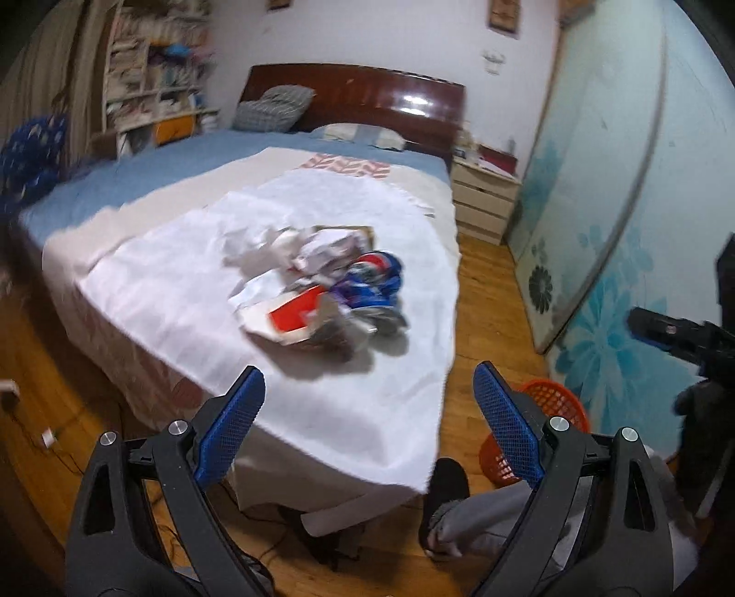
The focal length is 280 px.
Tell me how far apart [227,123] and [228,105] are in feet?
0.555

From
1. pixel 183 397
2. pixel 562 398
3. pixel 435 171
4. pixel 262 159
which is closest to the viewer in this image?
pixel 183 397

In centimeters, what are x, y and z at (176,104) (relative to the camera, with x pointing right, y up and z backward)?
(-152.2, 154.8, -147.3)

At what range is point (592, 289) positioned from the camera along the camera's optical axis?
760 mm

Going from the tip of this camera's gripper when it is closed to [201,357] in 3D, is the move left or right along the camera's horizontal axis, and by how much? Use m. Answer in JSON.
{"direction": "left", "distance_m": 0.144}

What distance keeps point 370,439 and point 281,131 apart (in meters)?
1.872

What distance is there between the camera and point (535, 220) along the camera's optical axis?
135.6 centimetres

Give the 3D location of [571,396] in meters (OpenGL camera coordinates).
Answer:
(0.542, -0.260, -0.570)

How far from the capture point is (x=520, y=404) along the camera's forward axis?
82 mm

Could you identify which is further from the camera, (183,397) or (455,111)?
(455,111)

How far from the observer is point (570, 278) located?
2.939 feet

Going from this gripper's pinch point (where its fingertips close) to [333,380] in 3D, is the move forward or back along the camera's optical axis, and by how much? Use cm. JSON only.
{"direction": "forward", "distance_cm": 10.3}

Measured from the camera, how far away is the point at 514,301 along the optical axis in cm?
127.6

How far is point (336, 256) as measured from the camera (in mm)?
289

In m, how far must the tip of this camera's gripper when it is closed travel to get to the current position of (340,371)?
0.117

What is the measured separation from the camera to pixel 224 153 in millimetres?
988

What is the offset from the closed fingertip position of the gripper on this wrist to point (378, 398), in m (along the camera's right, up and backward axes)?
(0.010, -0.052, -0.102)

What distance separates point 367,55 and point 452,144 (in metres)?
0.908

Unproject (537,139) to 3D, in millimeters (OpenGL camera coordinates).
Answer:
(1169, 1083, -1455)

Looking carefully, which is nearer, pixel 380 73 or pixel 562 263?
pixel 562 263

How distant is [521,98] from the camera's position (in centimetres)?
136.6

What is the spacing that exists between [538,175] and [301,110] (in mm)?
1587

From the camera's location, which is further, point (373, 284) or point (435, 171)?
point (435, 171)

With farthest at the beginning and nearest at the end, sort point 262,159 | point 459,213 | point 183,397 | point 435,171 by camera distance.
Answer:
point 459,213, point 435,171, point 262,159, point 183,397

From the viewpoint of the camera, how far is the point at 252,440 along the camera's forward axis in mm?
196

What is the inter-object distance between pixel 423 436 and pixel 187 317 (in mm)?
251
